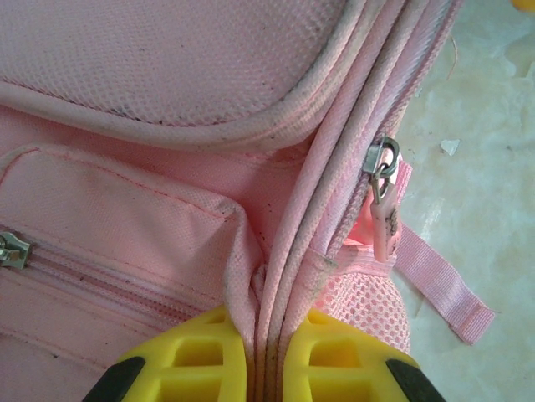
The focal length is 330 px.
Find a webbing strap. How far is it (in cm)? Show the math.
Pixel: (439, 280)
Endpoints: (425, 297), (455, 269)
Apparent size = sqrt((455 - 425)^2 + (297 - 269)^2) = 41 px
Real size: about 2.8 cm
Depth = focal length * real size / apparent size = 330 * 2.8 / 41 = 22.5 cm
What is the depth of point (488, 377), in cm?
19.7
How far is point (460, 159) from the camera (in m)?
0.235
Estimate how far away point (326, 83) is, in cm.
7.3
